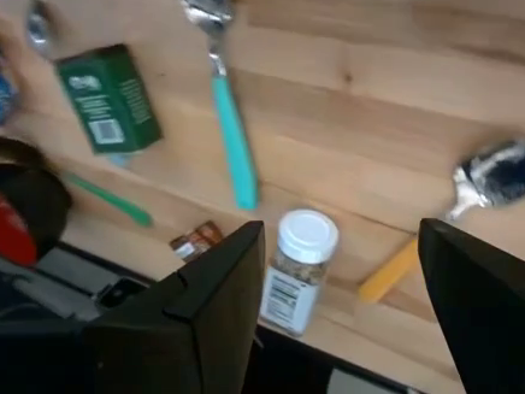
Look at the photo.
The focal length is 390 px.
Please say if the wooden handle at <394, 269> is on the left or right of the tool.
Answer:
right
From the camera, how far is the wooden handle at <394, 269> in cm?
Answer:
30.8
